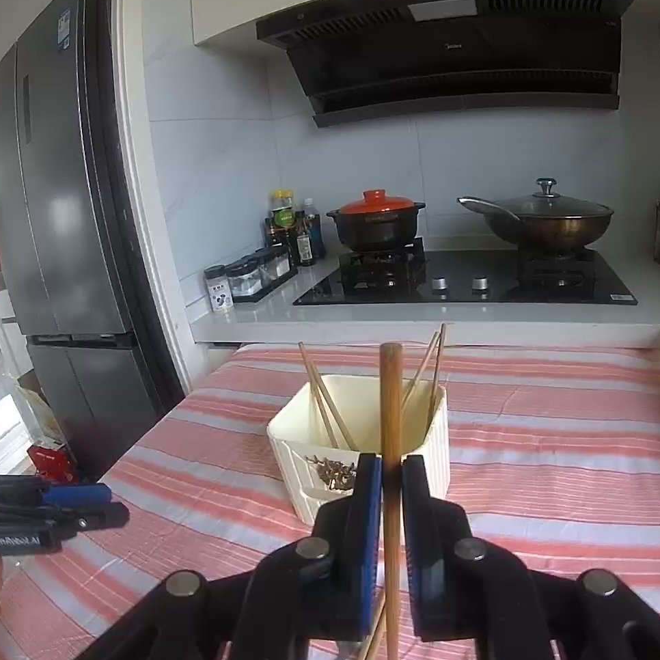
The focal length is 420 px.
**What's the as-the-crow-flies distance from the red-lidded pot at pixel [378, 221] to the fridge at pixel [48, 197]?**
964mm

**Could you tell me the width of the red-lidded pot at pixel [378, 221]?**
203mm

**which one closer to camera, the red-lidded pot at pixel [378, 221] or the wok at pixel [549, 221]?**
the wok

